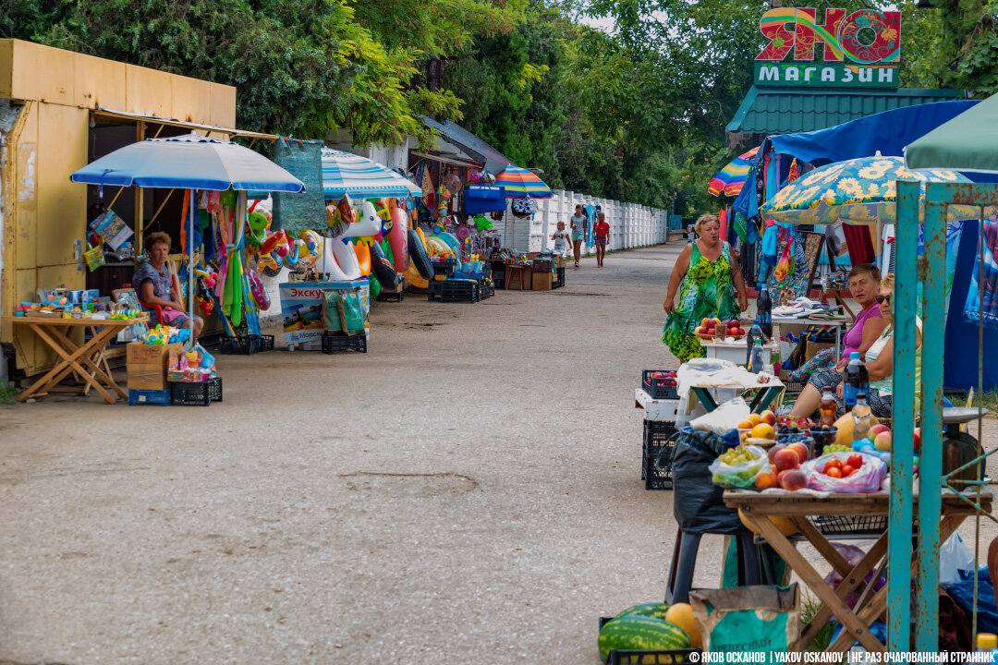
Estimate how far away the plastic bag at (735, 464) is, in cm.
395.7
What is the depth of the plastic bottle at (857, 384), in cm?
514.1
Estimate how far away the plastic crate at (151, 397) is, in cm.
968.0
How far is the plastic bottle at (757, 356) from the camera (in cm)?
744.5
